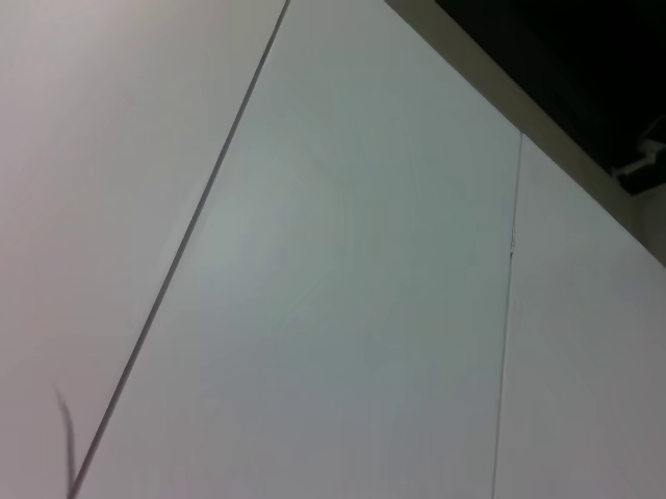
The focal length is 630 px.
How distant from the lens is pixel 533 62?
2371 millimetres

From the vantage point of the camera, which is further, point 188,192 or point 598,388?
point 598,388

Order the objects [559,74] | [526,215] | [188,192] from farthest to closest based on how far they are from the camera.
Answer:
[559,74], [526,215], [188,192]

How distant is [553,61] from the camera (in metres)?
2.445

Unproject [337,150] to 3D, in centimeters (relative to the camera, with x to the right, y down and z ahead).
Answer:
(1.1, -10.0, 61.7)

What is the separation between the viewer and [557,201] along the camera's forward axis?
875 millimetres

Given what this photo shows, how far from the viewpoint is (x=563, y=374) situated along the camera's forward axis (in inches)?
30.42

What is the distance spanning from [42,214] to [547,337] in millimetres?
589

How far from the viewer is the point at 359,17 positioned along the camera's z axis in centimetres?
69.6

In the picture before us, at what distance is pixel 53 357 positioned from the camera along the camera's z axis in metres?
0.402

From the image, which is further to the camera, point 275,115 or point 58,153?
point 275,115

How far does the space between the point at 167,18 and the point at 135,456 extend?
1.133 feet

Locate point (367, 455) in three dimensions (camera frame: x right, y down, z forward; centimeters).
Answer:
(3.6, 17.4, 54.4)

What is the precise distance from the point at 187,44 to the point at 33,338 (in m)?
0.274

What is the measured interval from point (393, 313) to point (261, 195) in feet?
0.573

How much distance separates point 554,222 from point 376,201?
13.24 inches

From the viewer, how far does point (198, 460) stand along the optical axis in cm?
44.6

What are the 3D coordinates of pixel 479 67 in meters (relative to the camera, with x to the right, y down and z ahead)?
(0.539, -0.653, 2.246)

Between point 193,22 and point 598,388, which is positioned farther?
point 598,388

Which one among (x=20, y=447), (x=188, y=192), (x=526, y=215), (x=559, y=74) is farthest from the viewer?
(x=559, y=74)

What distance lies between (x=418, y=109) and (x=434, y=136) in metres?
0.036

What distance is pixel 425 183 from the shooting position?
2.276 ft

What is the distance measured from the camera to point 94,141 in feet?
1.497
